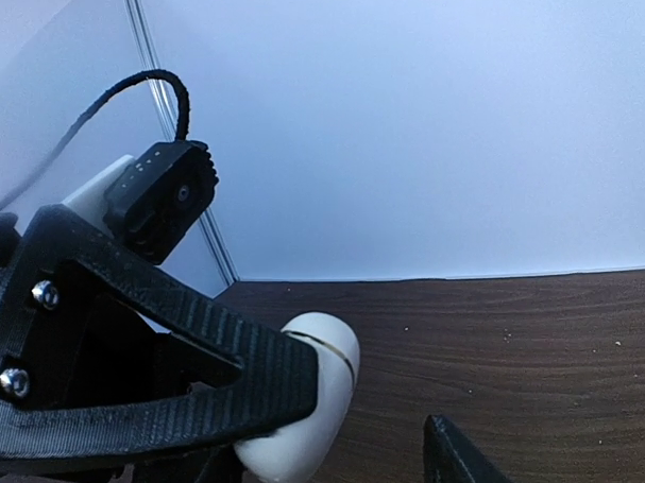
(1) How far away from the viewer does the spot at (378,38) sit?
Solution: It's about 48.9 cm away.
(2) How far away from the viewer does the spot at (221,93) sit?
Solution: It's about 69.1 cm away.
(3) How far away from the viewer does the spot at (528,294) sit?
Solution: It's about 44.5 cm away.
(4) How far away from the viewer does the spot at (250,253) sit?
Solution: It's about 84.3 cm away.
